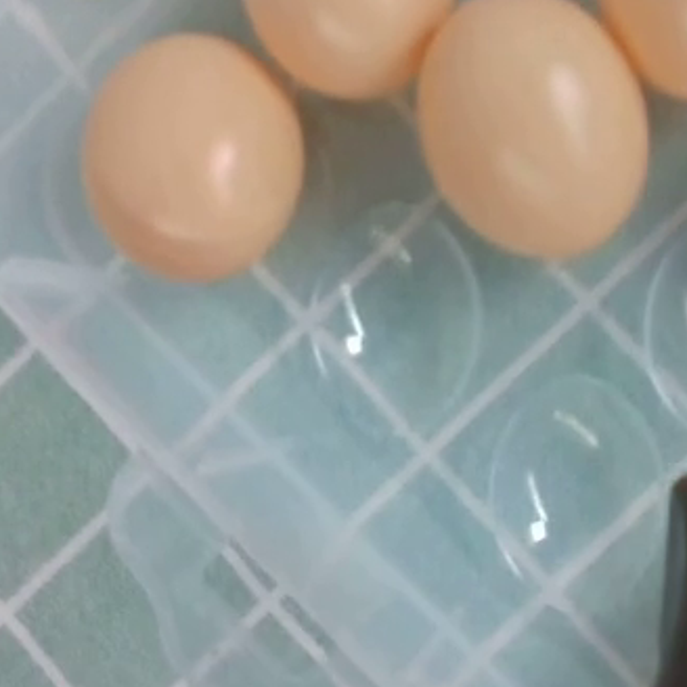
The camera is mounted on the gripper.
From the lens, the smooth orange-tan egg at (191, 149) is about 24 cm away.
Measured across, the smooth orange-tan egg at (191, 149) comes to 4 cm.
